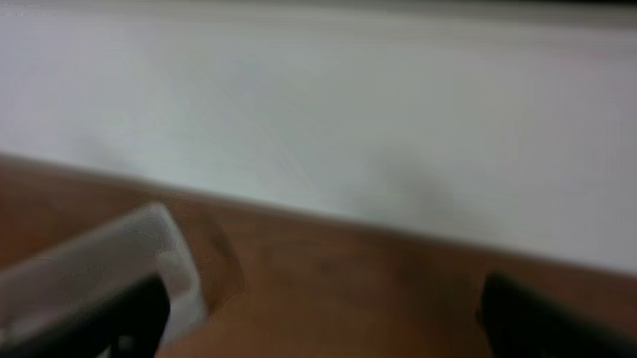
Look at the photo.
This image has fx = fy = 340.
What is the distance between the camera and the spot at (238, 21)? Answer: roughly 42.4 centimetres
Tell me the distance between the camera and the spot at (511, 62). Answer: roughly 37.4 centimetres
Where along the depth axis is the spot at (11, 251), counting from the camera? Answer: roughly 60.3 centimetres
